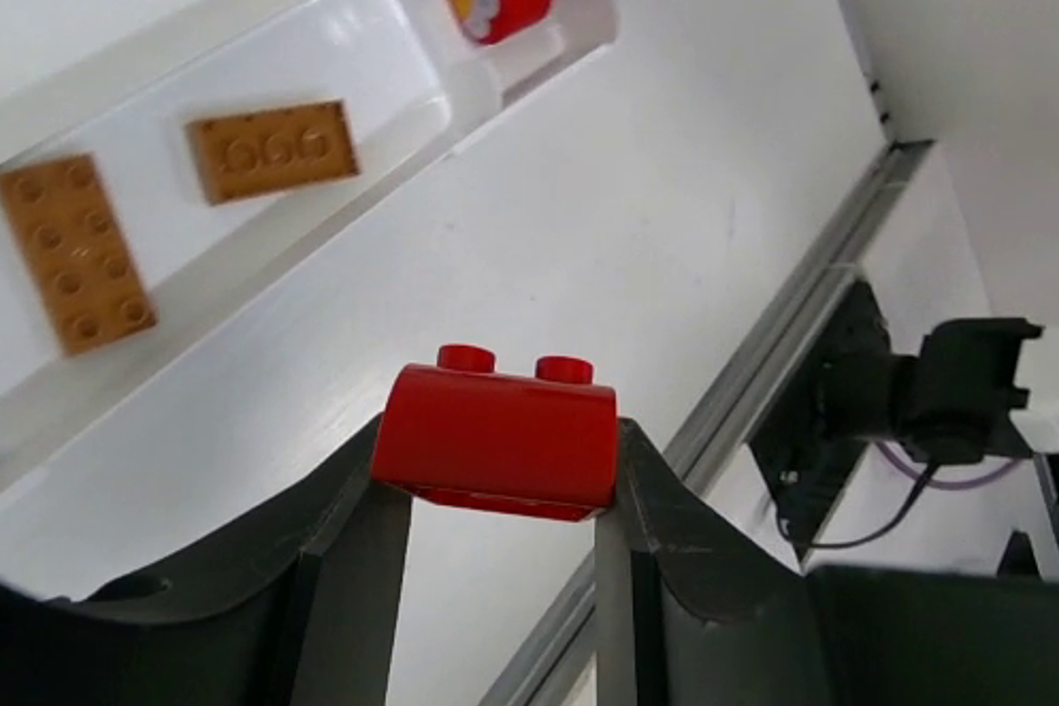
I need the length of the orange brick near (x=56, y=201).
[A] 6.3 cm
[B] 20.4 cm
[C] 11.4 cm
[A]
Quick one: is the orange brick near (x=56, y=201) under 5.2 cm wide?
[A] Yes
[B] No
[A]
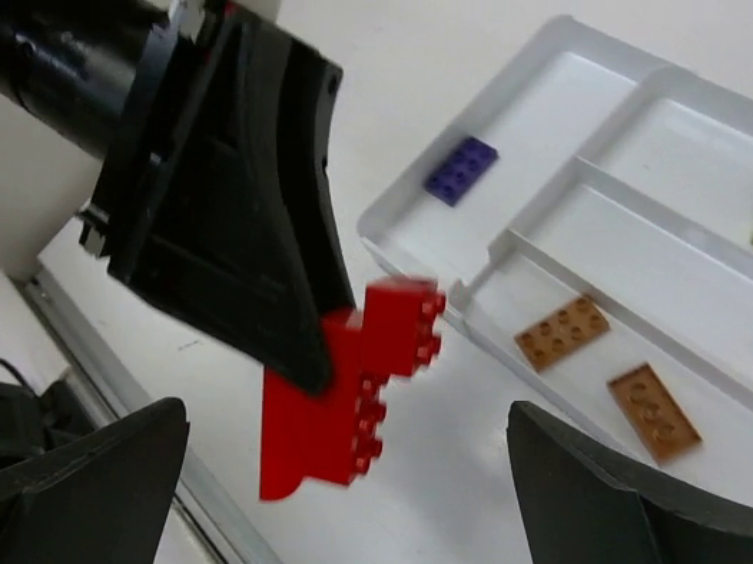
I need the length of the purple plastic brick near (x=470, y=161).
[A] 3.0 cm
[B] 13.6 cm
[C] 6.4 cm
[C]
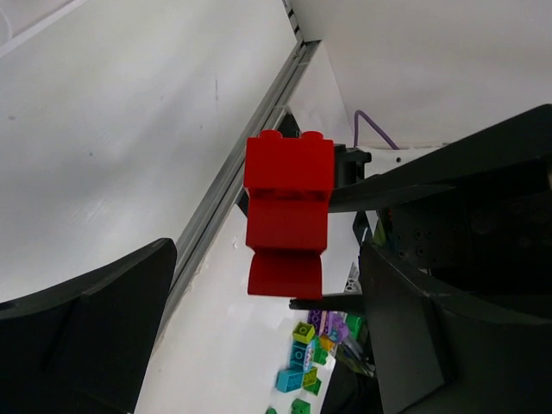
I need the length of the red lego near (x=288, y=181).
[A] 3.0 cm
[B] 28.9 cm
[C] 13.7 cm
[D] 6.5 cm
[D]
